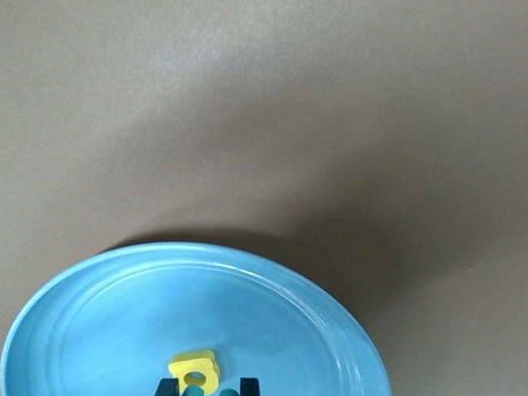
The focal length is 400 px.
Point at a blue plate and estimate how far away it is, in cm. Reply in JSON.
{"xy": [91, 344], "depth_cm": 21.0}
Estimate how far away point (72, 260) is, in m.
0.198
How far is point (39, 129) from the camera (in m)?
0.175
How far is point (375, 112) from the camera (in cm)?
16.2
